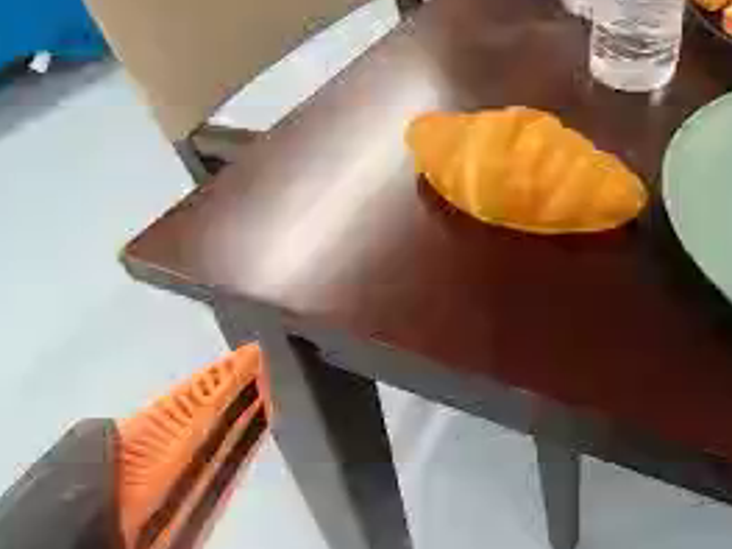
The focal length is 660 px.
Prompt: Which one is deeper in the image, the spot at (x=532, y=511) or the golden-brown croissant at (x=527, y=171)?
Response: the spot at (x=532, y=511)

Prompt: Let me know the depth of the spot at (x=20, y=349).
Response: 143.6 cm

Prompt: distance from camera to the spot at (x=26, y=20)?
Response: 189.5 cm

Prompt: Estimate depth: the spot at (x=363, y=204).
Response: 39.4 cm

Prompt: How far is it from the spot at (x=68, y=238) over to the golden-brown croissant at (x=527, y=171)?
Response: 148.7 cm

